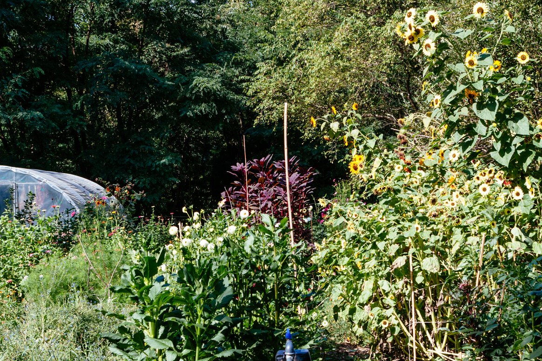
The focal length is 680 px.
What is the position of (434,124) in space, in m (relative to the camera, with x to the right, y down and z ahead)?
(1.37, -0.46, 5.61)

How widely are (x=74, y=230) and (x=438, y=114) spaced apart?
8137 mm

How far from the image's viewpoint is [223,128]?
22.9 meters

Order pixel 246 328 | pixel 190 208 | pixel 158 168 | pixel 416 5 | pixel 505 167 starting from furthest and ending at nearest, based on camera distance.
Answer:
pixel 158 168, pixel 416 5, pixel 190 208, pixel 505 167, pixel 246 328

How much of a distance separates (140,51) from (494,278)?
20.1 meters

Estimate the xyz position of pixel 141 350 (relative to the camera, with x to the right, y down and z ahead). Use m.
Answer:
(-0.57, 0.75, 3.03)

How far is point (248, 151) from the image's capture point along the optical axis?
2379 centimetres

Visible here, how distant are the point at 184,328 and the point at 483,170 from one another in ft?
8.75

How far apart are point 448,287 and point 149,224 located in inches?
213

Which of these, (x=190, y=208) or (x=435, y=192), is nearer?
(x=435, y=192)

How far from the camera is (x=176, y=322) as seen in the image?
2.98 meters

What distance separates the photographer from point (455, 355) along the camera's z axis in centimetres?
461

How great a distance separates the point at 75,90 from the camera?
2276cm

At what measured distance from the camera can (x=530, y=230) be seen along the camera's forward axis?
4.55 metres

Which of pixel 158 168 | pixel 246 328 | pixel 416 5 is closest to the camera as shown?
pixel 246 328

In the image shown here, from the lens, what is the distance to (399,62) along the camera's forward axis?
16238mm

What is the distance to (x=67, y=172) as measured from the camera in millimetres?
21410

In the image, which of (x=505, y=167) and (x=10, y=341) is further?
(x=10, y=341)

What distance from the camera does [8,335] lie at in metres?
5.35

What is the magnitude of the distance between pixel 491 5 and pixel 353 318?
821cm

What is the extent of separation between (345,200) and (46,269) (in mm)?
3639

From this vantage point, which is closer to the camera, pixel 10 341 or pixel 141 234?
pixel 10 341

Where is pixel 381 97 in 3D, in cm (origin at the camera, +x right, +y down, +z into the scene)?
(277, -206, 1700)
